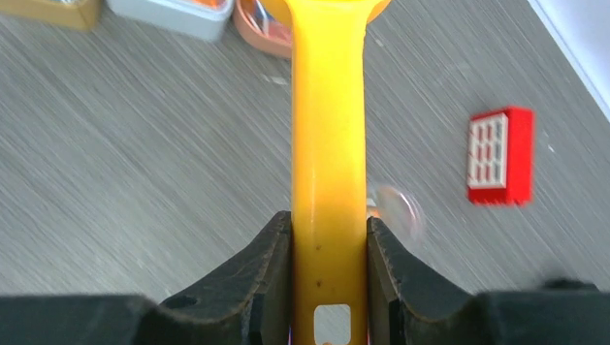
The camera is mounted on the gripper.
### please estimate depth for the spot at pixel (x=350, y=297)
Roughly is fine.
Around 12 centimetres.

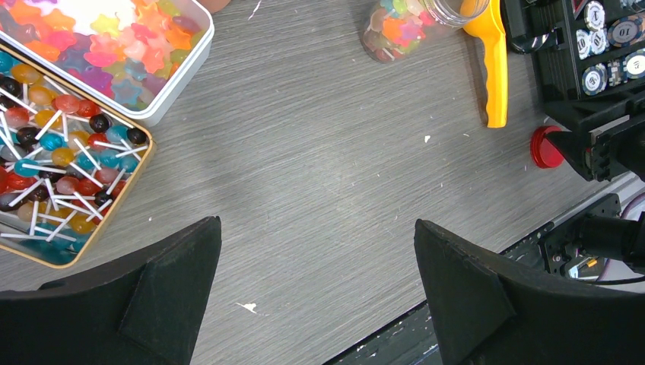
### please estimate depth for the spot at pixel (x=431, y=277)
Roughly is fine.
Around 13 centimetres.

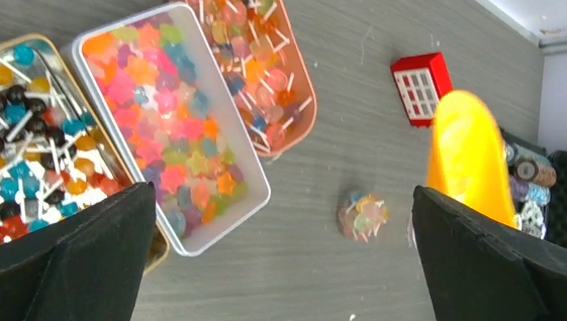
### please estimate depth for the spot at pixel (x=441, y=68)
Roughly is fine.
Around 56 centimetres.

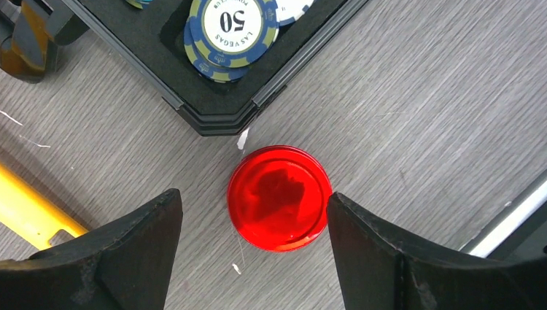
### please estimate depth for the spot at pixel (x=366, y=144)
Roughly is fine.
Around 20 centimetres.

